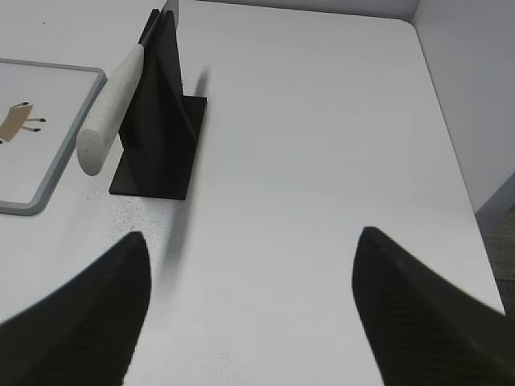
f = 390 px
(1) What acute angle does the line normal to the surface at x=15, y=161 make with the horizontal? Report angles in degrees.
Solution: 89°
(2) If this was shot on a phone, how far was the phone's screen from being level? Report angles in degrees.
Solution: 35°
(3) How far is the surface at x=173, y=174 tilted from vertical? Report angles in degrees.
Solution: 86°
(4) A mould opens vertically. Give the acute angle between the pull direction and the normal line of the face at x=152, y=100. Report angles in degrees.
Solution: 89°
